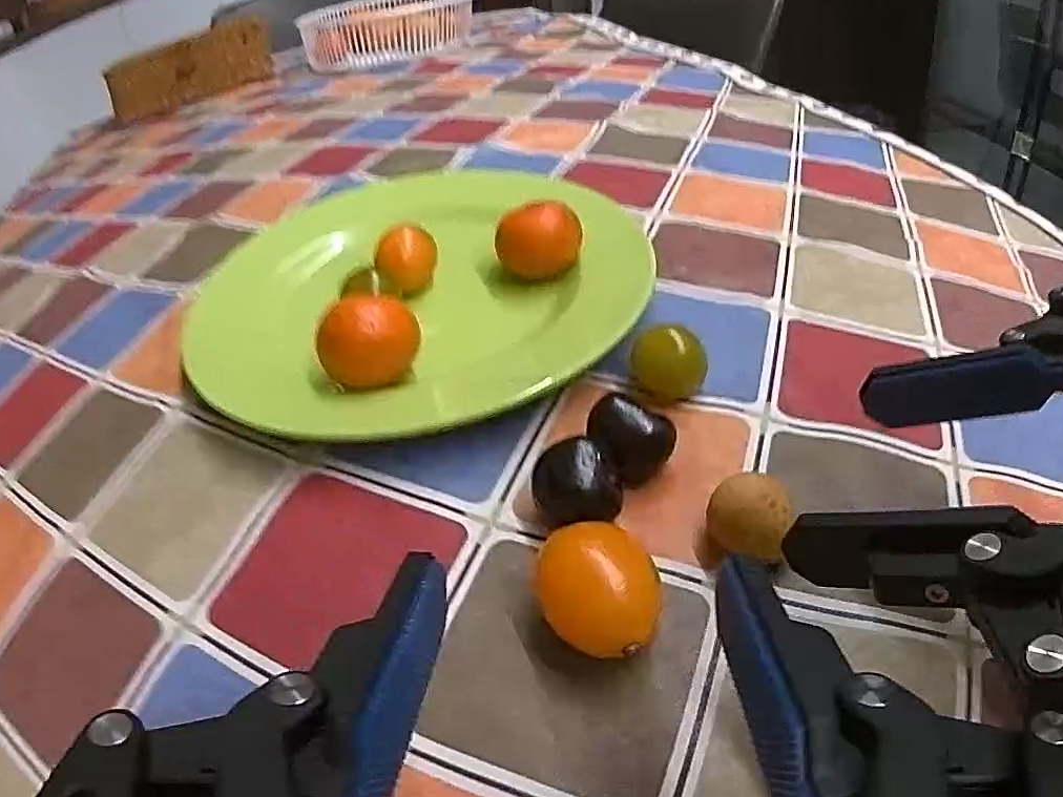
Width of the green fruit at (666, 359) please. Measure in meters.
0.028 meters.
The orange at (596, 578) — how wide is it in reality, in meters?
0.032 meters.
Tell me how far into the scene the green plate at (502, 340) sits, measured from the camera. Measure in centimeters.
26.4 centimeters.
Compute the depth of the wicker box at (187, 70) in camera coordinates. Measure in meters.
0.702 meters.
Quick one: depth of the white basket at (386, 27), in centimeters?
72.7 centimeters.
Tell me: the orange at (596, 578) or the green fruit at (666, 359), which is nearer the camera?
The orange.
